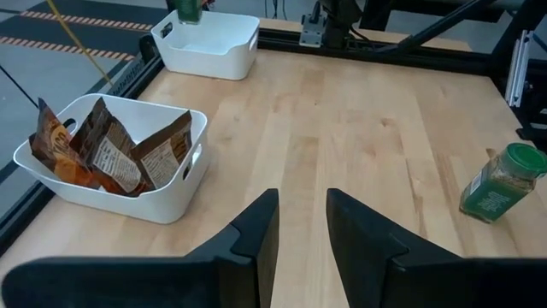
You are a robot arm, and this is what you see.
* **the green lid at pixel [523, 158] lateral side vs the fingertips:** Right
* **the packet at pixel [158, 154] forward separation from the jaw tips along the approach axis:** 18.4 cm
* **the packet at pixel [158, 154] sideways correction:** Left: 13.7 cm
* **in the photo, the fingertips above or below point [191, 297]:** Above
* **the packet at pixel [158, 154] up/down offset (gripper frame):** Down: 4.3 cm
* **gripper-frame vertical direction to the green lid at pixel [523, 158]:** Down
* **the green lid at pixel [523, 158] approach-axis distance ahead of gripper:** 19.2 cm
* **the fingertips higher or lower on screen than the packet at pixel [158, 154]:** Lower
